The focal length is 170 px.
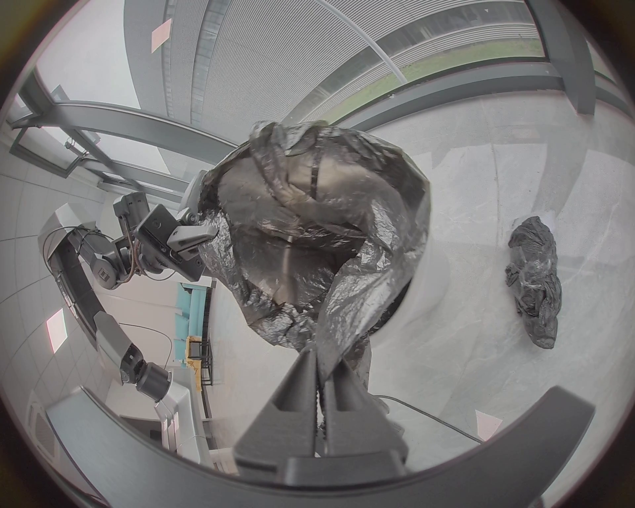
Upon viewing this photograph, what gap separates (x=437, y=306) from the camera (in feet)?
0.941

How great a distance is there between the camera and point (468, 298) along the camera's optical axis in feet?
0.804

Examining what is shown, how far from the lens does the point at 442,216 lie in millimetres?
307

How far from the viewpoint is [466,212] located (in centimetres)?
26.8

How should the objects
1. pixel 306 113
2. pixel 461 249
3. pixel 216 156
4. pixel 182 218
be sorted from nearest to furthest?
pixel 182 218 → pixel 461 249 → pixel 306 113 → pixel 216 156

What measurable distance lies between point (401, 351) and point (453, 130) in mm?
534

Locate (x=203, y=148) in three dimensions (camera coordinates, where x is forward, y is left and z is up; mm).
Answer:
(804, 685, 644)

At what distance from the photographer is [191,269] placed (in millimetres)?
201

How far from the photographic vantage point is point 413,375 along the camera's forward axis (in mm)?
277

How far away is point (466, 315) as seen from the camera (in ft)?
0.787

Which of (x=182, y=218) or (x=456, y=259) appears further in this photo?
(x=456, y=259)

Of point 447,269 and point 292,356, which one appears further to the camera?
point 292,356

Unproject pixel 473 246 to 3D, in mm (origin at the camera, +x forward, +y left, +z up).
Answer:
(252, -294, 17)

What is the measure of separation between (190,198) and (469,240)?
0.621 meters

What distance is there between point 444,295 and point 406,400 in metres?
0.235

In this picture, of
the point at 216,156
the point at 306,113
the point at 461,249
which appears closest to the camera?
the point at 461,249

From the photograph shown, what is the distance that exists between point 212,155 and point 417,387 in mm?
1348

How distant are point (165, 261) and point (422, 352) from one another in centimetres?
45.7

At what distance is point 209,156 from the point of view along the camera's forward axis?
840 mm

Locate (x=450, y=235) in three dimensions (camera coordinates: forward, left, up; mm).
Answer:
(291, -269, 40)

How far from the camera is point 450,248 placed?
0.287 meters

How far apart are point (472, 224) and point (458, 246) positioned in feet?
0.178

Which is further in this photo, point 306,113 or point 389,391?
point 306,113
